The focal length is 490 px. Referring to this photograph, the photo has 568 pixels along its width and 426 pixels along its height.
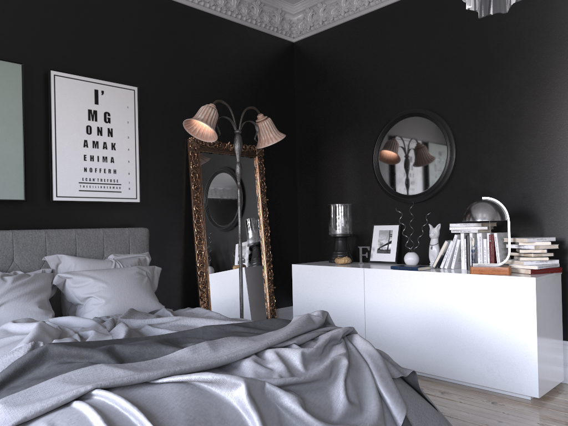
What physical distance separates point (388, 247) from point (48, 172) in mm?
3191

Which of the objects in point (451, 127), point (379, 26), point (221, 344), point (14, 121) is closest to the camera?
point (221, 344)

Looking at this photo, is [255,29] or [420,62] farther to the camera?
[255,29]

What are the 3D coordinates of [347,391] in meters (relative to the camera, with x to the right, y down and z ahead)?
(0.29, 0.77, 2.25)

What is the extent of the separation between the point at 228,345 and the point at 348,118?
3650 mm

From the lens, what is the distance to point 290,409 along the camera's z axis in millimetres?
1986

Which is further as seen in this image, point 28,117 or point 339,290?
point 339,290

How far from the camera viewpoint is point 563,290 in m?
3.90

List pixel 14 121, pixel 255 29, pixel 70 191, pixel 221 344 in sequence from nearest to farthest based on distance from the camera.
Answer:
pixel 221 344 → pixel 14 121 → pixel 70 191 → pixel 255 29

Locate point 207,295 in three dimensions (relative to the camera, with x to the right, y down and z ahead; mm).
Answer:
(-754, 718, 4830)

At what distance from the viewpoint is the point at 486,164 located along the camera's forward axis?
433 cm

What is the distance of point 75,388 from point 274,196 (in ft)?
13.4

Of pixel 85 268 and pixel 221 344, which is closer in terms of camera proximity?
pixel 221 344

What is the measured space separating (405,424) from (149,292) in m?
2.21

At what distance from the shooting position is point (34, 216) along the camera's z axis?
3897 millimetres

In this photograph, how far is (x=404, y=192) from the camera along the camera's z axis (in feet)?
16.0

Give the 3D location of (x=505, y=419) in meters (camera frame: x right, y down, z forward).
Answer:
(1.43, 1.27, 3.18)

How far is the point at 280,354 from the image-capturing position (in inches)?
90.8

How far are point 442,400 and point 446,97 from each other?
2687 millimetres

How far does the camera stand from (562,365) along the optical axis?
3793 millimetres

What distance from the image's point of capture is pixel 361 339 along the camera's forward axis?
2556 mm

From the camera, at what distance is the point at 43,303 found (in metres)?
3.26

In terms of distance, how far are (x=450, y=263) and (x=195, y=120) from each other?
2.48 metres
